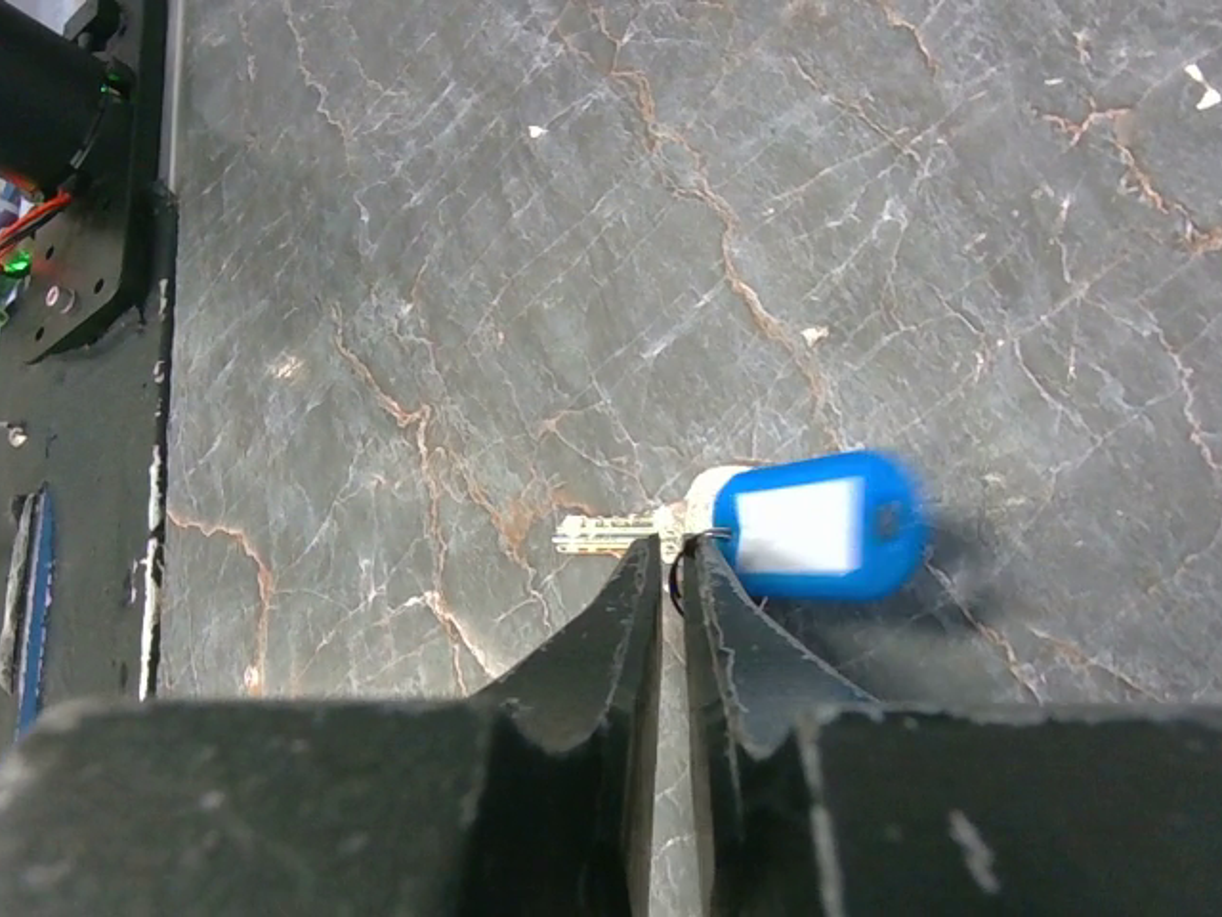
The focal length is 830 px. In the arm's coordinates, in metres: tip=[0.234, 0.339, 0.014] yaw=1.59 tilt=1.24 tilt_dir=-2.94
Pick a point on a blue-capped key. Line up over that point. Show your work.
Blue-capped key: at (823, 520)
Spot straight below the gripper: (696, 562)
Offset right in the picture ≈ 0.032 m
Offset up in the picture ≈ 0.000 m
Picture right, in the arm's axes = (cos(yaw), sin(yaw)) = (cos(1.59), sin(1.59)) = (-0.019, 1.000)
Picture up, in the arm's axes = (-sin(yaw), cos(yaw)) = (-1.000, -0.019)
Move = offset right * picture right + offset up * picture up = 0.032 * (-0.019, 1.000) + 0.000 * (-1.000, -0.019) = (-0.001, 0.032) m
Goal = tip + move = (0.234, 0.339) + (-0.001, 0.032) = (0.233, 0.371) m
Distance to move = sqrt((-0.001)^2 + 0.032^2) = 0.032 m
Already lined up (within 0.02 m)? 0.032 >= 0.02, so no
